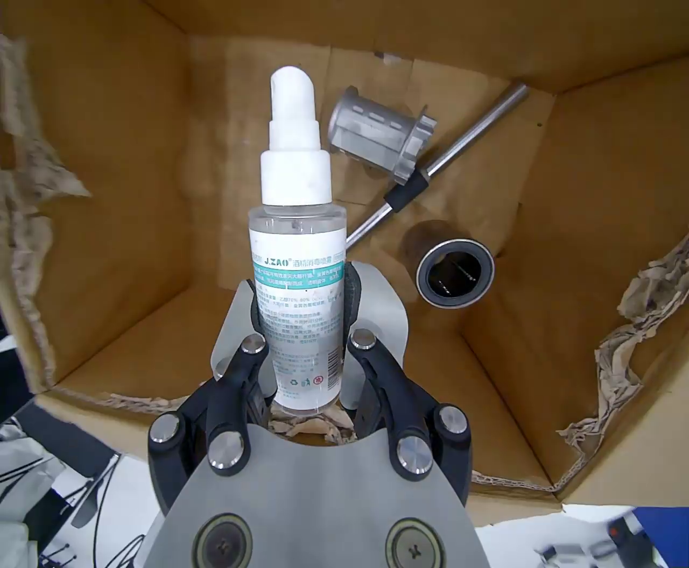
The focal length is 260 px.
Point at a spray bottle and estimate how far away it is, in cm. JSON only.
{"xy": [297, 233], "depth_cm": 9.1}
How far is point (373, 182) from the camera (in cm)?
21.7
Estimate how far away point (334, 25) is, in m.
0.15
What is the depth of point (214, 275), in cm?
26.5
